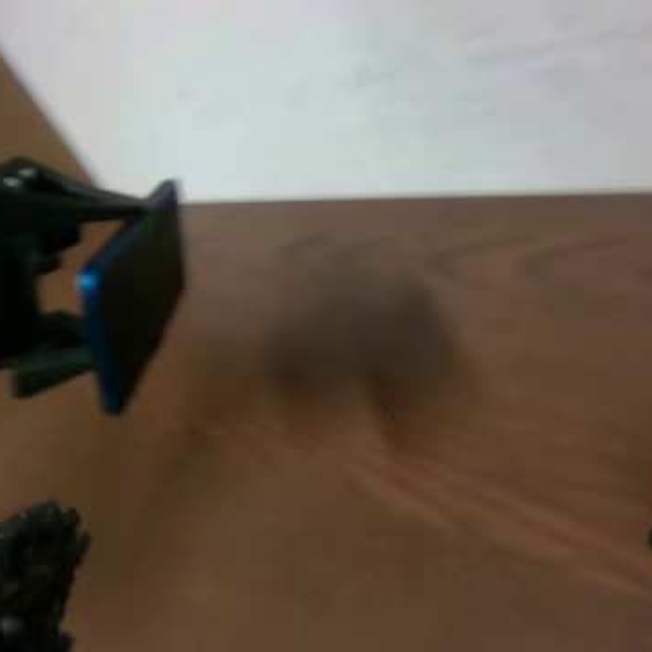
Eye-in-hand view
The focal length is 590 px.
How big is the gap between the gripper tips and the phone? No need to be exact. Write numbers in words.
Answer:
Twenty-two centimetres.
